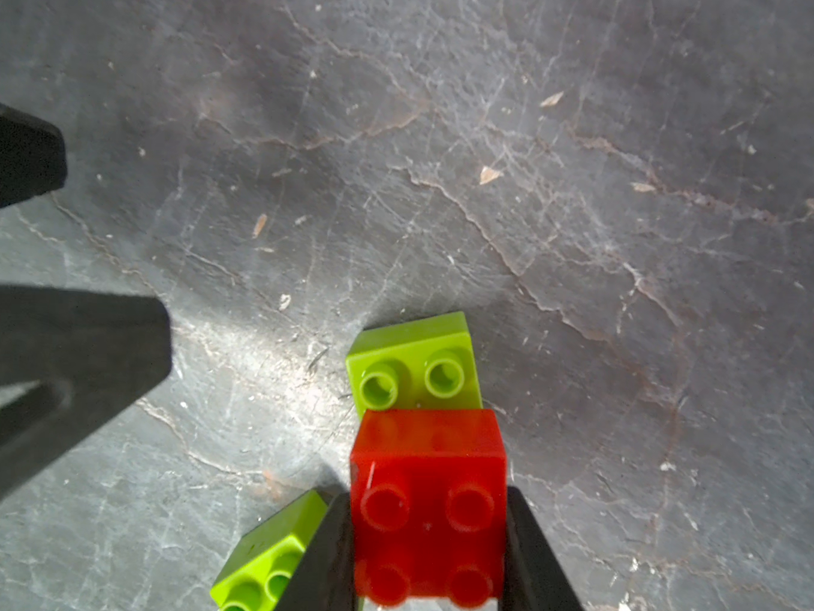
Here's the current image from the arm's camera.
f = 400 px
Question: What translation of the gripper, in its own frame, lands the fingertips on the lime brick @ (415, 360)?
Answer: Left: 0.3cm, then up: 3.1cm, then forward: 2.0cm

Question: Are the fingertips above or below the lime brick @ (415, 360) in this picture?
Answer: Below

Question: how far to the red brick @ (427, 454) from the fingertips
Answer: Approx. 2.5cm

